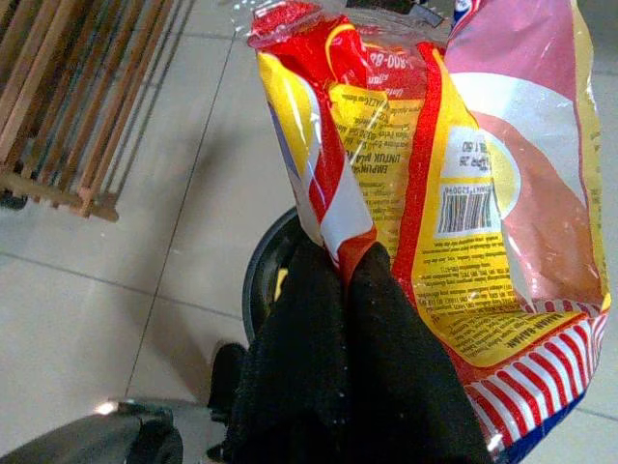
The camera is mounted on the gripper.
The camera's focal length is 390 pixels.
The camera is separated from the point at 529,101 by 12.7 centimetres.
The camera is separated from the crinkly snack wrapper at 426,174 by 12.4 centimetres.
The camera is separated from the point at 71,92 by 78.3 centimetres.
The camera is separated from the point at 407,316 by 6.5 centimetres.
The camera is separated from the point at 440,378 by 5.8 centimetres.
